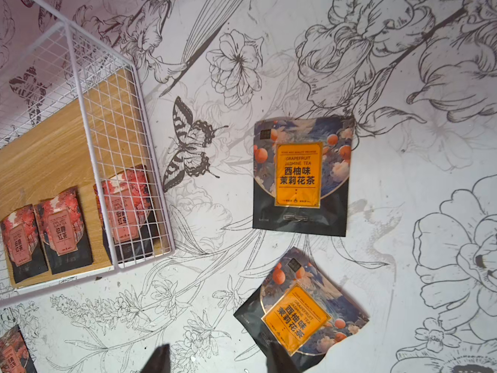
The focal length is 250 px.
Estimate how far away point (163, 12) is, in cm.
25.9
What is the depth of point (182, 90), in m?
0.256
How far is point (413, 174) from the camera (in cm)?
18.4
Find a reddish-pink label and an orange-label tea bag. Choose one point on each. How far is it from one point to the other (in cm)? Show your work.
Reddish-pink label: at (63, 241), depth ≈ 32.0 cm
Orange-label tea bag: at (295, 317), depth ≈ 22.0 cm
Offset across the image ≈ 26.9 cm
Depth offset = 32.0 − 22.0 = 10.0 cm
Distance = √(offset across the image² + depth offset²) = √(26.9² + 10.0²) = 28.7 cm
